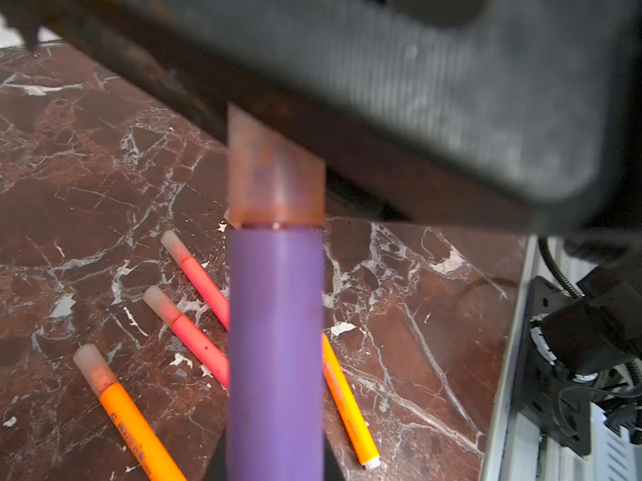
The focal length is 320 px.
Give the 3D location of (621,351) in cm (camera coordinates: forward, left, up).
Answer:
(33.9, -27.0, -9.4)

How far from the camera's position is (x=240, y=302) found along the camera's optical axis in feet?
0.166

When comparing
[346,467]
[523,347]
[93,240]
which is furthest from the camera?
[523,347]

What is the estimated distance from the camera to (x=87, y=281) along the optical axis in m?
0.250

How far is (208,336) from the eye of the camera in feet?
0.867

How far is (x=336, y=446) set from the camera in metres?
0.076

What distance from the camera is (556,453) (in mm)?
330

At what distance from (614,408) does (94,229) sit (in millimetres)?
560

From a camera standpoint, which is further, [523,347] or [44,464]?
[523,347]

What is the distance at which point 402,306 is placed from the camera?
36.8cm

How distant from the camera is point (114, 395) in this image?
20.4 centimetres

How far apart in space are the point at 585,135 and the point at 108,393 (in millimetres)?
263

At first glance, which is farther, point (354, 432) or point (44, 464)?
point (354, 432)

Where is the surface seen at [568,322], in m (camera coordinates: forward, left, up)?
(0.367, -0.245, -0.077)

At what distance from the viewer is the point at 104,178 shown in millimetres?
316

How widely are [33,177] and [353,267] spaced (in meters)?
0.346

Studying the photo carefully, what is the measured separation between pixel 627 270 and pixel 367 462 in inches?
10.50
